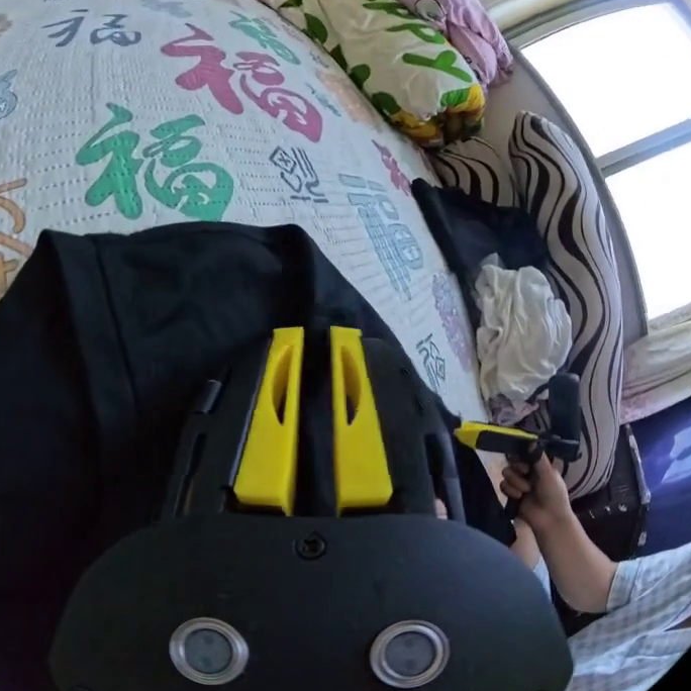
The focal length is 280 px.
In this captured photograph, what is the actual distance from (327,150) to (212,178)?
0.19 m

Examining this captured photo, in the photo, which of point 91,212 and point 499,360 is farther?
point 499,360

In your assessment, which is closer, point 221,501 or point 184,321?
point 221,501

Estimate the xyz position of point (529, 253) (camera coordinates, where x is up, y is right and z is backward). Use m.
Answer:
(0.201, 0.428, -0.558)

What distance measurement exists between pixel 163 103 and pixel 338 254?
0.671 feet

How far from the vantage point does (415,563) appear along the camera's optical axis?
4.6 centimetres

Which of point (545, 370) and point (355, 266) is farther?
point (545, 370)

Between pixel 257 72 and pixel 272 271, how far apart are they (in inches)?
11.88

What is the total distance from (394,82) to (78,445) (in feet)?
2.61

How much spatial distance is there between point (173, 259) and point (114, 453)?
9.8 centimetres

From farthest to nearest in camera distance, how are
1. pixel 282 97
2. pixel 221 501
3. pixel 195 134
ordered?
pixel 282 97, pixel 195 134, pixel 221 501

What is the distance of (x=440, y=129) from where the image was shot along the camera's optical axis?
720 mm

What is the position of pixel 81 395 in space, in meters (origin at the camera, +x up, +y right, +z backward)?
(-0.024, -0.109, -0.085)

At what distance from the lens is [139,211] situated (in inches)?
4.86

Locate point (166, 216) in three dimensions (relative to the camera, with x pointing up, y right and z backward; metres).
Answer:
(0.076, -0.106, -0.136)

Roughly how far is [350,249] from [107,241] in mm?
211

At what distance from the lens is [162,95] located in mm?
140

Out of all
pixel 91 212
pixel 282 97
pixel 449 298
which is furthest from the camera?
pixel 449 298

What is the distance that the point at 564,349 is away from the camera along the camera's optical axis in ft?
1.54

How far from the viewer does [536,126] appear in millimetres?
556

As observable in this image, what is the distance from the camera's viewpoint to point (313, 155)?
0.875 feet

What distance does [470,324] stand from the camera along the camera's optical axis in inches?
19.88

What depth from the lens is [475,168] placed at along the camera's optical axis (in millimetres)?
698
